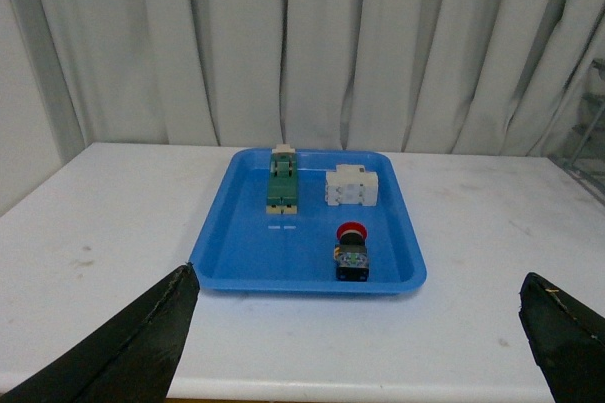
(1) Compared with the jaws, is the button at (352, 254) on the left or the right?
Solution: right
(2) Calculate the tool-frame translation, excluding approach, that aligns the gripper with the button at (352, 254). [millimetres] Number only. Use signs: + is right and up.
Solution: [32, -223]
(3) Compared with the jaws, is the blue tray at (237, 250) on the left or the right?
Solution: left
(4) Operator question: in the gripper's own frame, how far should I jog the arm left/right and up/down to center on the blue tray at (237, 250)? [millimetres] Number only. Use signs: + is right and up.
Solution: [-107, -250]
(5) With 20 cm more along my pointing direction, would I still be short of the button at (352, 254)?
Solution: yes
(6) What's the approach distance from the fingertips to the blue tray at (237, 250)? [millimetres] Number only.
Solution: 314
